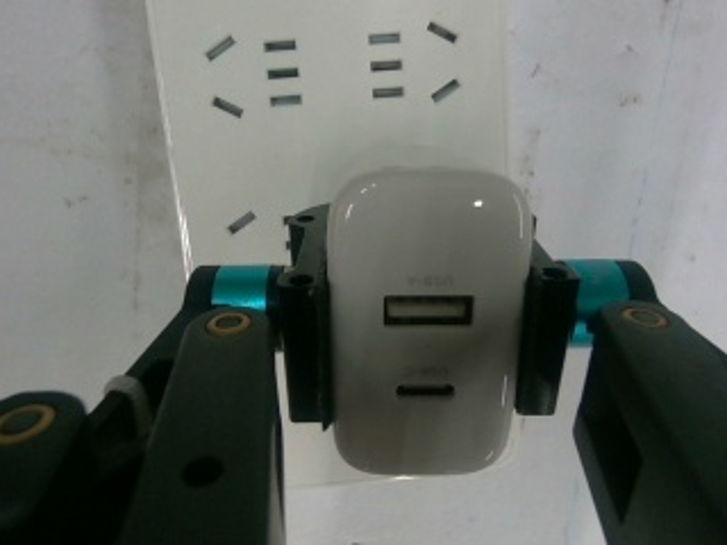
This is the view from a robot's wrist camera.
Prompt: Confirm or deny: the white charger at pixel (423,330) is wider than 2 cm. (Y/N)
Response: Y

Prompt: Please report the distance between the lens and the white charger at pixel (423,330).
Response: It's 9.0 cm away.

